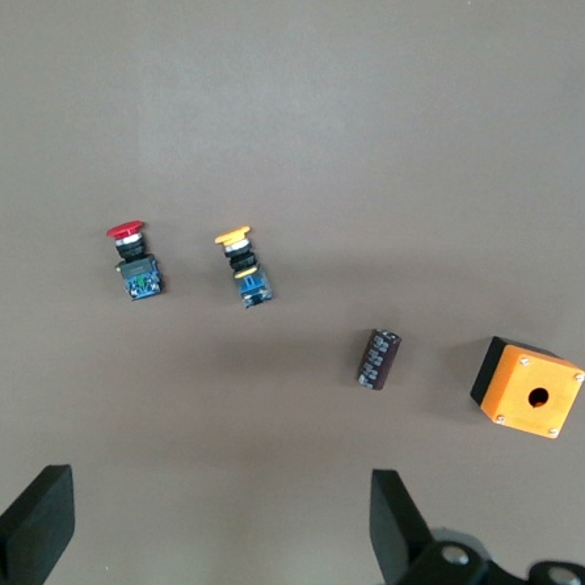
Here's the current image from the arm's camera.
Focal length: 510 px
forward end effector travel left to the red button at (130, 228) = 0.368 meters
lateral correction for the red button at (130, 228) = left
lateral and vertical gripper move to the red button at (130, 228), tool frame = 0.118 meters left, 0.088 meters up
